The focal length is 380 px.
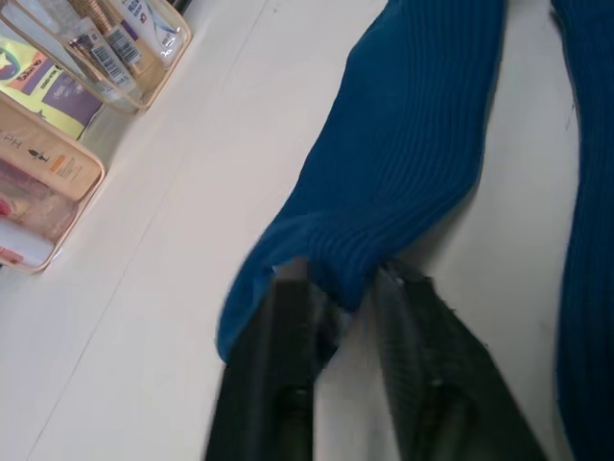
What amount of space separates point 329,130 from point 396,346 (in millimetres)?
114

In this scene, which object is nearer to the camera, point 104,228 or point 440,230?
point 440,230

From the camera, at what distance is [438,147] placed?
124 mm

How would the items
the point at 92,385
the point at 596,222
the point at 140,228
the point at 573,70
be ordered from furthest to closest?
the point at 140,228 → the point at 92,385 → the point at 573,70 → the point at 596,222

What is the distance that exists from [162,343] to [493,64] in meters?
0.174

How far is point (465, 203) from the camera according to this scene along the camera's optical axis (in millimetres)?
115

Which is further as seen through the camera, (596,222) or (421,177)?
(421,177)

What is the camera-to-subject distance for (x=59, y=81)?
459 millimetres

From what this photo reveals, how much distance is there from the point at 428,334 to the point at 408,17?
0.467 ft

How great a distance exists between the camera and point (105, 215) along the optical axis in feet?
0.995

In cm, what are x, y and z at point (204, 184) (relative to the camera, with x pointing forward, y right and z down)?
(22.4, -5.8, -2.6)

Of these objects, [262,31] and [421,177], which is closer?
[421,177]

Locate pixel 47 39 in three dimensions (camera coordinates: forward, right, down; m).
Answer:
(0.310, -0.212, -0.157)

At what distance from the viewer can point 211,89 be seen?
0.961 feet

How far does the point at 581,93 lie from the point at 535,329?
0.068 metres

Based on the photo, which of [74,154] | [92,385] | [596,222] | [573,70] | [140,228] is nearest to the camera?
[596,222]

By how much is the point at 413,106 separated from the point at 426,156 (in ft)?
0.086

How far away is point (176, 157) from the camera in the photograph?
10.68 inches

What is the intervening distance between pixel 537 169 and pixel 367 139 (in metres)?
0.062

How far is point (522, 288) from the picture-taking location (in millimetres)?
94

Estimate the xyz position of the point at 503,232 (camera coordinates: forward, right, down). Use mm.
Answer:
(104, 55, 1)

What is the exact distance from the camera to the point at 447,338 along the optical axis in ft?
0.215

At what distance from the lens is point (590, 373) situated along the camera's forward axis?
0.075 m
